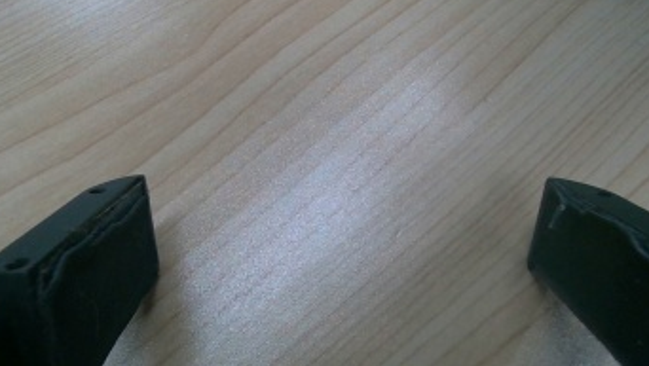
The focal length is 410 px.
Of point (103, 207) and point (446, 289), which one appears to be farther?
point (446, 289)

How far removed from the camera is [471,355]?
0.090 metres

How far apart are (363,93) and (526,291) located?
0.067 metres

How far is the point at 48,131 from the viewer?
0.364 feet

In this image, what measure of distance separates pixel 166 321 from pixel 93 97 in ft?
0.223

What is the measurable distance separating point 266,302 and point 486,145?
7.2cm

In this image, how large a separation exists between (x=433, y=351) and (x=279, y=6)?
0.111m

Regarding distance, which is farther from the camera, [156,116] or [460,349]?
[156,116]

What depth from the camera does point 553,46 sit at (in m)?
0.131

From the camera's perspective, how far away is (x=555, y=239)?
78 mm

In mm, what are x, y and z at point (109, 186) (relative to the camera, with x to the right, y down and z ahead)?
(-41, 1, 78)

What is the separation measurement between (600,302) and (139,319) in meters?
0.092

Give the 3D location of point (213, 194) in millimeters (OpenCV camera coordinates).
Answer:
(-28, 3, 105)

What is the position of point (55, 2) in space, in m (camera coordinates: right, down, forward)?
(-0.086, -0.058, 0.132)

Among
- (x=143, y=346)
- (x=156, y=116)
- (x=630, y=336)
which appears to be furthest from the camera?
(x=156, y=116)

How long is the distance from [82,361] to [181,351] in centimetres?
3.1

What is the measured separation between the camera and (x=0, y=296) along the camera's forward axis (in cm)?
5.1

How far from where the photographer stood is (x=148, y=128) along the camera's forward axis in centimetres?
11.3

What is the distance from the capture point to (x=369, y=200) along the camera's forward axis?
10.6 cm

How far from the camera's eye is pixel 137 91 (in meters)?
0.118

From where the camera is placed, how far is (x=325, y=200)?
10.5cm

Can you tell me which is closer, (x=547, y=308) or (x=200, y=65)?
(x=547, y=308)

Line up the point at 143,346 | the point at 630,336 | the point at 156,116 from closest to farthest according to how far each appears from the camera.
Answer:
1. the point at 630,336
2. the point at 143,346
3. the point at 156,116
